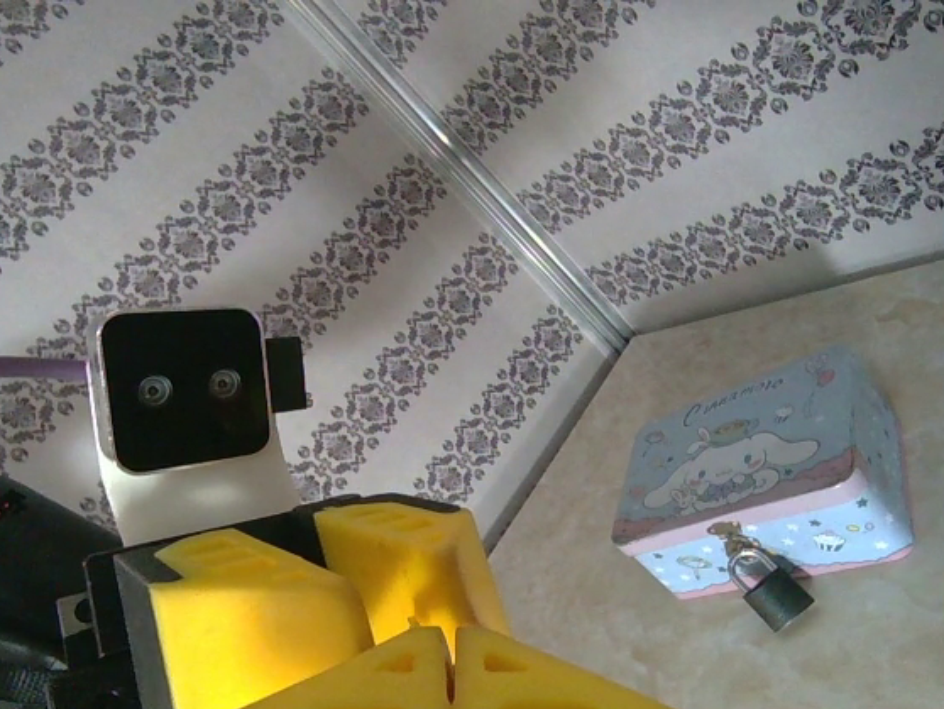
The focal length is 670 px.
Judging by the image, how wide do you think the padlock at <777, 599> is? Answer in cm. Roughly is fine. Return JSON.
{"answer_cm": 3}
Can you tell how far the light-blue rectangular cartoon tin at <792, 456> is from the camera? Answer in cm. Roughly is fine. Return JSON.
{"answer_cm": 41}
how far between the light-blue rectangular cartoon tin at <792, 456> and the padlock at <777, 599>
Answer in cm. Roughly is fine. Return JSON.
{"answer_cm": 9}
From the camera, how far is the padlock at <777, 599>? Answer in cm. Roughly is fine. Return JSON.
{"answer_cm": 41}
